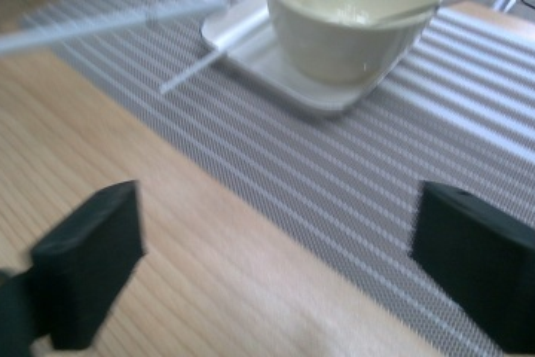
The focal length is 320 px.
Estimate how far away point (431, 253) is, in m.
0.09
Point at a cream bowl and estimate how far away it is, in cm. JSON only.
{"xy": [341, 48], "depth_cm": 20.9}
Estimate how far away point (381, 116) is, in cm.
24.3
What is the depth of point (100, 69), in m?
0.27
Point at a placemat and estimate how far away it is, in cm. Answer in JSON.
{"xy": [456, 124], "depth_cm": 23.9}
